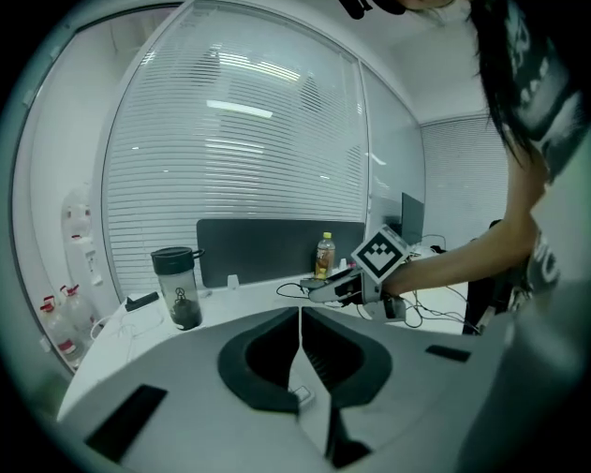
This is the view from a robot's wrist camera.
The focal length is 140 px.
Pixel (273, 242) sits 0.533 m from the camera.
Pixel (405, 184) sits 1.067 m from the camera.
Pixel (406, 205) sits 0.795 m from the camera.
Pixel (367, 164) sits 0.778 m from the camera.
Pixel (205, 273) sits 0.431 m from the camera.
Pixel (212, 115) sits 0.378 m from the camera.
